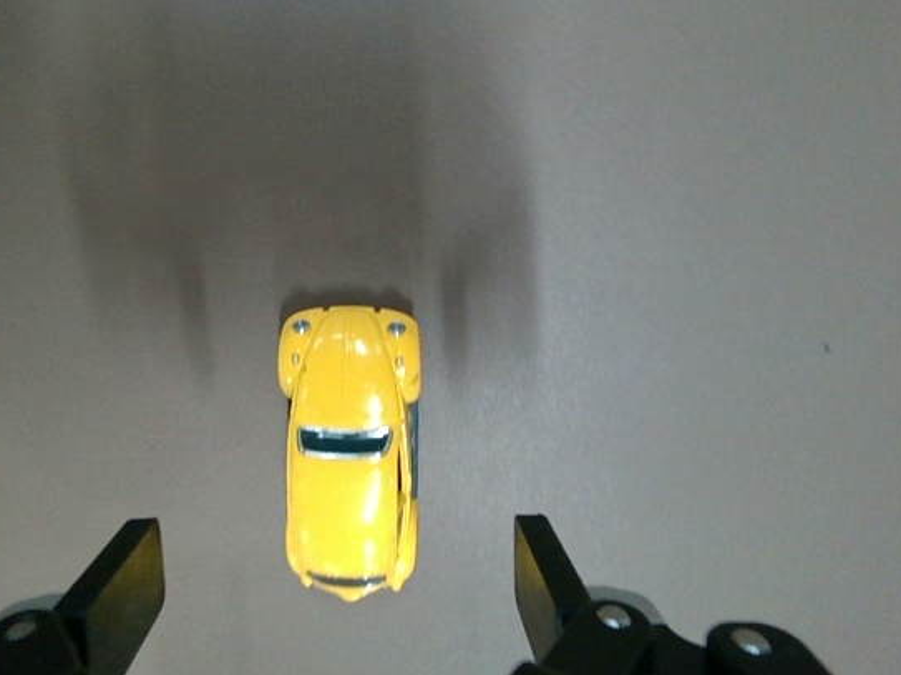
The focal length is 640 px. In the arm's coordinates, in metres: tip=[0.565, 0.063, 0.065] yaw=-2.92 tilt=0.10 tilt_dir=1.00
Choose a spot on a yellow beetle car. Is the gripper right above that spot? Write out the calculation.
Yellow beetle car: pixel (350, 359)
Spot straight below the gripper: (351, 477)
Gap right in the picture ≈ 0.000 m
Gap up in the picture ≈ 0.035 m
Picture right, in the arm's axes = (cos(yaw), sin(yaw)) = (cos(-2.92), sin(-2.92)) = (-0.976, -0.220)
Picture up, in the arm's axes = (-sin(yaw), cos(yaw)) = (0.220, -0.976)
Move = gap right × picture right + gap up × picture up = 0.000 × (-0.976, -0.220) + 0.035 × (0.220, -0.976) = (0.008, -0.034) m
Target = tip + move = (0.565, 0.063) + (0.008, -0.034) = (0.573, 0.029) m
Distance to move = √(0.008² + (-0.034)²) = 0.035 m
Lined up (within 0.02 m)? 0.035 ≥ 0.02, so no
